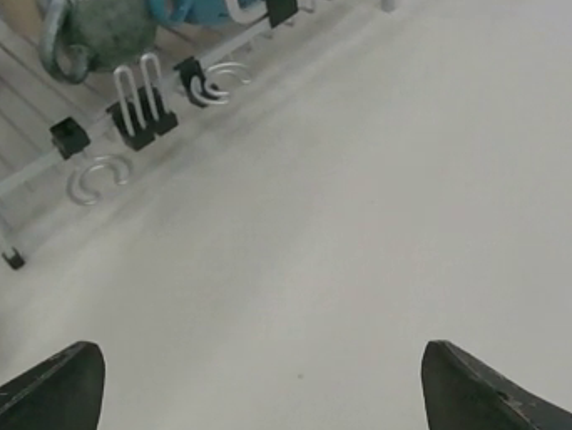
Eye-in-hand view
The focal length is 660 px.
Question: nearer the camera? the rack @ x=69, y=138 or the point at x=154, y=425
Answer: the point at x=154, y=425

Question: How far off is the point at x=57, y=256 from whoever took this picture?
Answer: 19.7 inches

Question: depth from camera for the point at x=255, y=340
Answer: 16.7 inches

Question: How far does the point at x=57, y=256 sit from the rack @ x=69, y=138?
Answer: 3.9 inches

